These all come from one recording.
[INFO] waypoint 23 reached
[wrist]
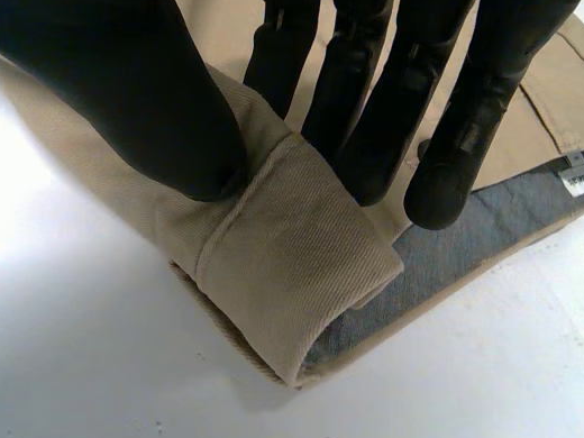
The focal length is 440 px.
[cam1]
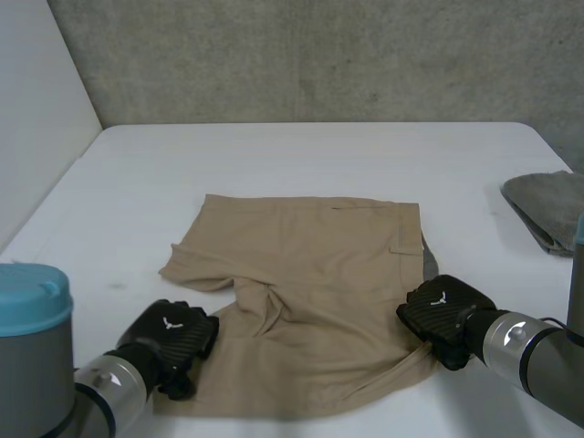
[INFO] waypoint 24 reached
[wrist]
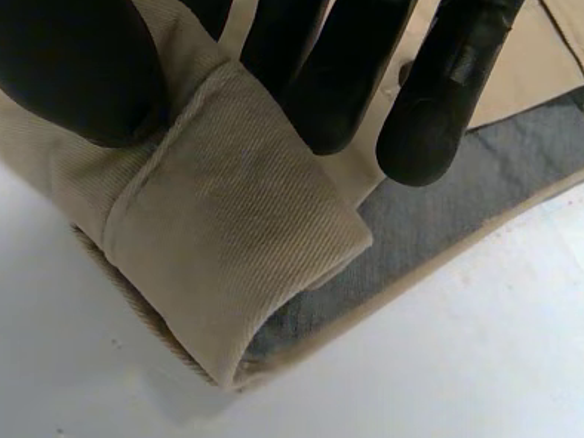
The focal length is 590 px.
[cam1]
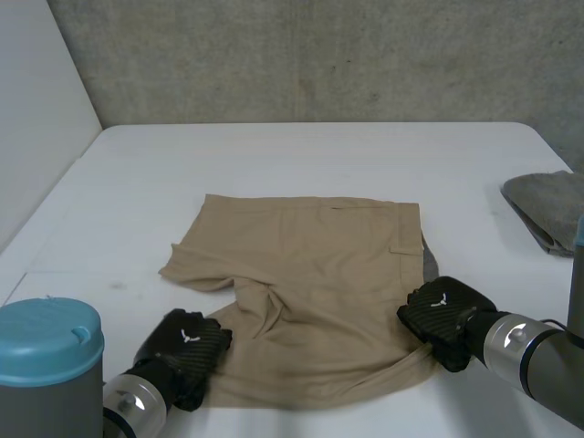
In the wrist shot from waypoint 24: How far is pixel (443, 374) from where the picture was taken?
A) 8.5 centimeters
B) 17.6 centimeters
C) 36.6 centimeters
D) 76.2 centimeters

B) 17.6 centimeters

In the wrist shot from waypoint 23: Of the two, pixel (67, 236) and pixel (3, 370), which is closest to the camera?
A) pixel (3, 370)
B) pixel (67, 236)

A) pixel (3, 370)

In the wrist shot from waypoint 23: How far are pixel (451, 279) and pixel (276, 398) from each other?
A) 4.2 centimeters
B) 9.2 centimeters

B) 9.2 centimeters

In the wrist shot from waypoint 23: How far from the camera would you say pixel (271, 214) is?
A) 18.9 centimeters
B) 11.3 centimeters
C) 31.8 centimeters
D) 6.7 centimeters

B) 11.3 centimeters

